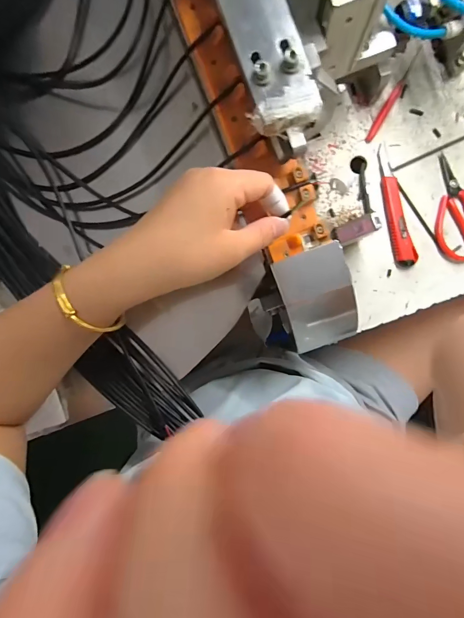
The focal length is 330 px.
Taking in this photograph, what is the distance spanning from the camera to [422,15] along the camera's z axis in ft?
1.02

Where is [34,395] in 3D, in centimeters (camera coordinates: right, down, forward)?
(-15.4, 6.8, 26.9)

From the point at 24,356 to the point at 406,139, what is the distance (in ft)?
1.54

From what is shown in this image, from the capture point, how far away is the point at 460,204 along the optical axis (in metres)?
0.40

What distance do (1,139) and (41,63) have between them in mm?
81

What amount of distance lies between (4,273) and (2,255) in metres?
0.02

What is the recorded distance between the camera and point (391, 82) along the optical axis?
16.12 inches

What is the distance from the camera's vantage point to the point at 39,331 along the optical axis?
0.25 metres

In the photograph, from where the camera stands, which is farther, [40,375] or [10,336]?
[40,375]

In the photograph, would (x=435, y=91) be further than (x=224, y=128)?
Yes

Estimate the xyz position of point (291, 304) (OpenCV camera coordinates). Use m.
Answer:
(0.052, -0.003, 0.289)

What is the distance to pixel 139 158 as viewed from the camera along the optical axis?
0.32m

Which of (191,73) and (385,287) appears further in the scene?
(385,287)

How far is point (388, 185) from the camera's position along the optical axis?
405 mm

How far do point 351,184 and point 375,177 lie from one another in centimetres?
3.1

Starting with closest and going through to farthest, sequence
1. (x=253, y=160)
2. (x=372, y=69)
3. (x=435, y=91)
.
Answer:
(x=253, y=160), (x=372, y=69), (x=435, y=91)

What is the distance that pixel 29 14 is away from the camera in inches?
12.54

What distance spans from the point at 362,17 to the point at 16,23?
0.989 ft

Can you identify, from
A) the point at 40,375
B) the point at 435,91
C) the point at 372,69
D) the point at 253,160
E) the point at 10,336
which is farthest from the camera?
the point at 435,91

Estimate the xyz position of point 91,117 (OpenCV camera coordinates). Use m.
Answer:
(-0.140, -0.191, 0.346)

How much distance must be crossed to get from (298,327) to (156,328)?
0.18 m

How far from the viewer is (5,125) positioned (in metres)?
0.32

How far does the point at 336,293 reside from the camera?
0.29m
